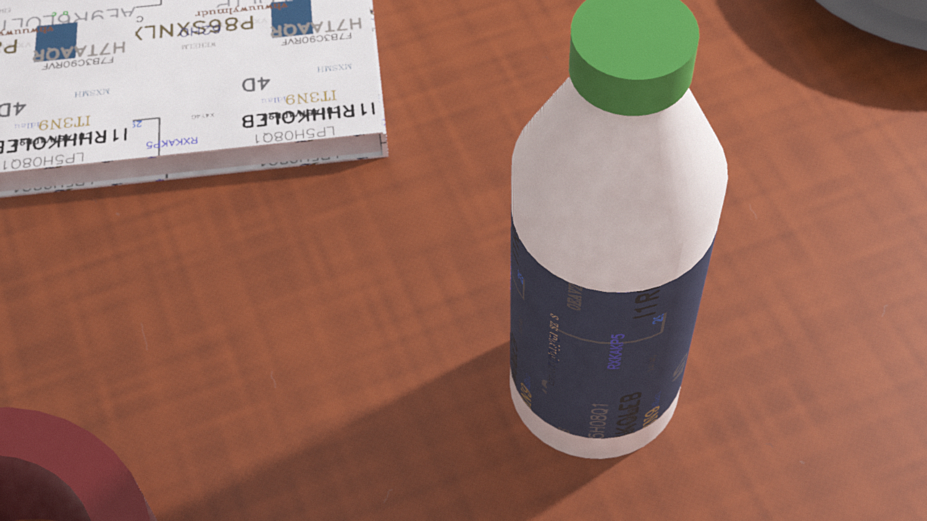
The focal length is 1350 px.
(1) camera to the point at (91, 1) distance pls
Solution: 0.544 meters
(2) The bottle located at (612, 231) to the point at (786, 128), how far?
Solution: 0.203 meters
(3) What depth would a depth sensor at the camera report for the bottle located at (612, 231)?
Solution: 0.340 meters
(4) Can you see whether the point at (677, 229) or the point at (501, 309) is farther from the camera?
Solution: The point at (501, 309)
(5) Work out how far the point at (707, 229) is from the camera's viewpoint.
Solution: 0.351 meters
